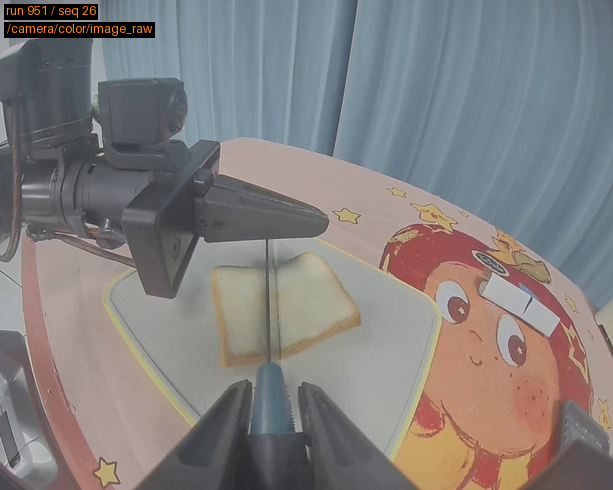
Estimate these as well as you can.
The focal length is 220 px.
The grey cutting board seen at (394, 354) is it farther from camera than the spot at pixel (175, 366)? Yes.
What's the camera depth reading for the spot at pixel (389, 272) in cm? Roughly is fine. About 22 cm.
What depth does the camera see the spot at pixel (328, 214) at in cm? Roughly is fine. About 29 cm.
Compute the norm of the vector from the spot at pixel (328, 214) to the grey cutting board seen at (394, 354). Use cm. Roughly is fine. About 19 cm.
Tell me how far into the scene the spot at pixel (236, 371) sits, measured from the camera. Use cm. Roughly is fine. About 12 cm.
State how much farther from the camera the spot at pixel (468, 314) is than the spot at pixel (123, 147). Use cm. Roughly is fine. About 11 cm.
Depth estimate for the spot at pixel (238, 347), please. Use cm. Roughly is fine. About 12 cm.
